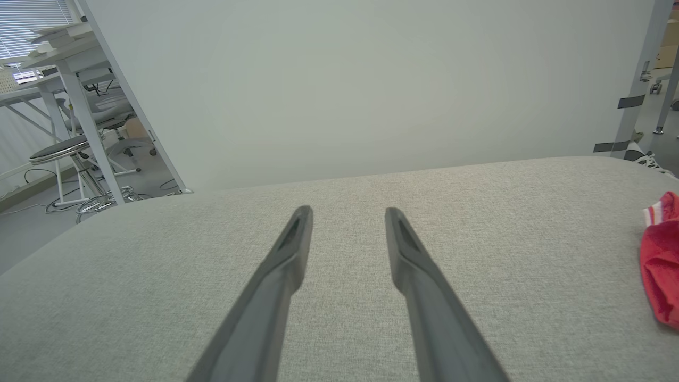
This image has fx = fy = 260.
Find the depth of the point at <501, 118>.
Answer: 21.7 in
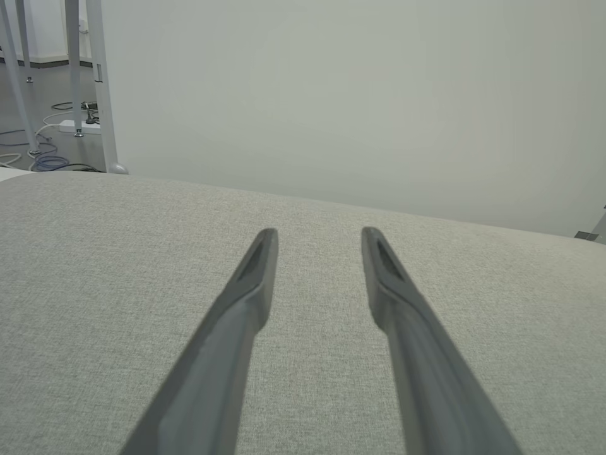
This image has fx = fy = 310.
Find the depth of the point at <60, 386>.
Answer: 7.6 in
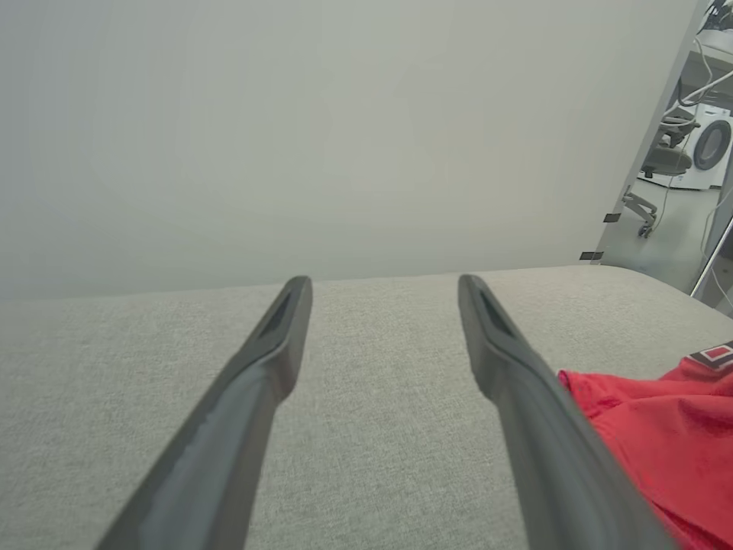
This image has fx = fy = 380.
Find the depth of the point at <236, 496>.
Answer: 2.4 in
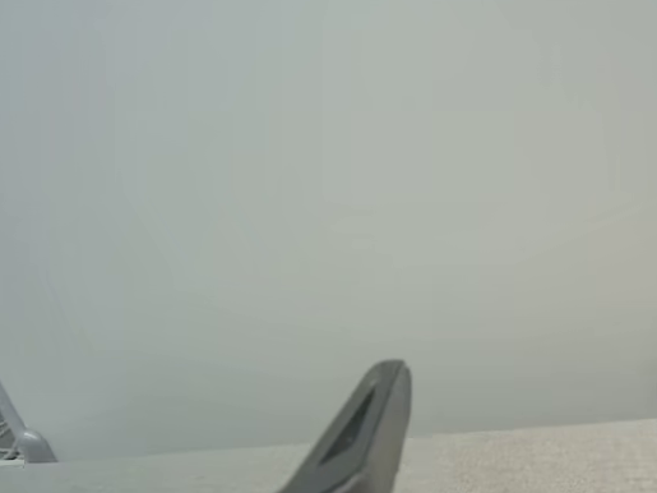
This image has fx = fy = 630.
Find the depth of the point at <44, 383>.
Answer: 36.0 in
